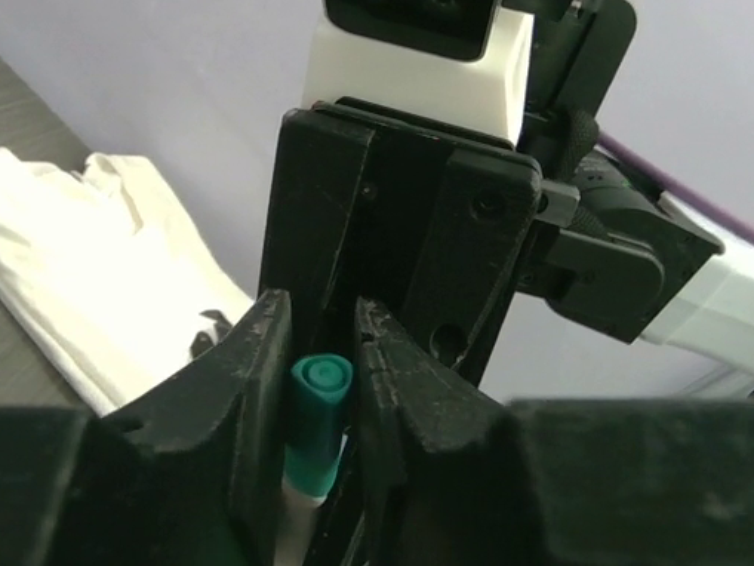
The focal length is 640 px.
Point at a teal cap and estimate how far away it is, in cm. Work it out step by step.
Location: (322, 372)
Endpoints: (313, 497), (322, 355)
Apparent size = √((322 − 313)² + (497 − 355)²) = 142 px
Real size ≈ 2.8 cm
Distance from the camera = focal length × real size / apparent size = 640 × 2.8 / 142 = 12.6 cm
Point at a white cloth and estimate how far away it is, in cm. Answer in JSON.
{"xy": [82, 243], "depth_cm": 47.3}
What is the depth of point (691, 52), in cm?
56.0
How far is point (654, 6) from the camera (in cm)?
54.9
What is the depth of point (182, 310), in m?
0.520
